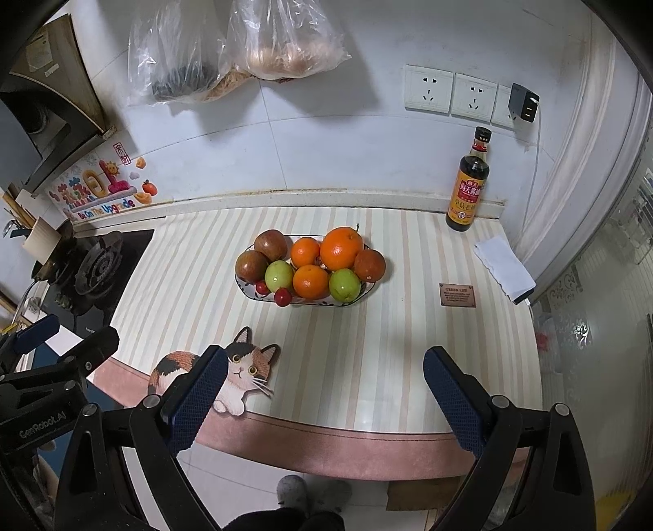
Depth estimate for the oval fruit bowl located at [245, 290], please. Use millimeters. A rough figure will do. 459 mm
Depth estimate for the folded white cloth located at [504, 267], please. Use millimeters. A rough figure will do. 433 mm
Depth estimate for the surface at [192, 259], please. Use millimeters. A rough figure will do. 554 mm
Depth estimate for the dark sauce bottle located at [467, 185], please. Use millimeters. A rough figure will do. 417 mm
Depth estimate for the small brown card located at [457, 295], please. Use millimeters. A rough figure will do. 431 mm
